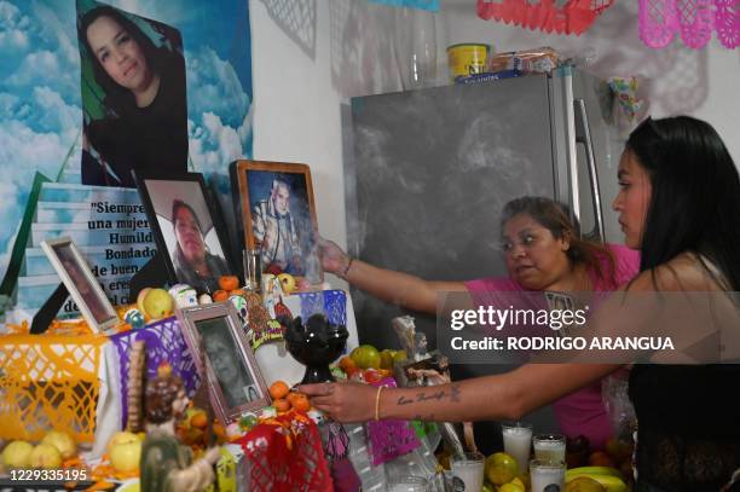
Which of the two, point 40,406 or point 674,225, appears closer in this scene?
point 40,406

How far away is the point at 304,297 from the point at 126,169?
52cm

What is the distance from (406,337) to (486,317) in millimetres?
694

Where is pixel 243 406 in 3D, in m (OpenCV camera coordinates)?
(-0.24, 0.31, 1.62)

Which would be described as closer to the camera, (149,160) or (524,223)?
(149,160)

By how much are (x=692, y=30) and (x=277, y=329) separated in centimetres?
192

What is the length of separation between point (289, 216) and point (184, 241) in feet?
1.39

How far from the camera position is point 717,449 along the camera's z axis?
1628 millimetres

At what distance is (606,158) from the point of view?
9.32 ft

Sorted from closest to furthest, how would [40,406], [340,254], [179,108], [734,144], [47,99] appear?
1. [40,406]
2. [47,99]
3. [179,108]
4. [340,254]
5. [734,144]

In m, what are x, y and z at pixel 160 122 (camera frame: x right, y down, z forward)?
(-0.48, -0.29, 1.95)

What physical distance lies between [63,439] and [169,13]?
108cm

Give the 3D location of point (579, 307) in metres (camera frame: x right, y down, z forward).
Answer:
(0.67, 0.20, 2.69)

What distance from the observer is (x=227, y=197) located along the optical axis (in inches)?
85.4

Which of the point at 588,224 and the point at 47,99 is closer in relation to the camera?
the point at 47,99

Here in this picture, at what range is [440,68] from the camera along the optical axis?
3289 millimetres

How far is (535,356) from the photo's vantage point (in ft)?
9.05

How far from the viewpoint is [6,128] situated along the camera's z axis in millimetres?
1535

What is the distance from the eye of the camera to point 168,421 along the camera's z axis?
1068mm

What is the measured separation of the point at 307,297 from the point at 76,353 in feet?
2.58

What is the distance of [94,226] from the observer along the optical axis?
5.65 feet

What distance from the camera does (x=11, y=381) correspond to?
1.37 meters

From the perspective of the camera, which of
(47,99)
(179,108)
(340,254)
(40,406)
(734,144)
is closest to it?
(40,406)
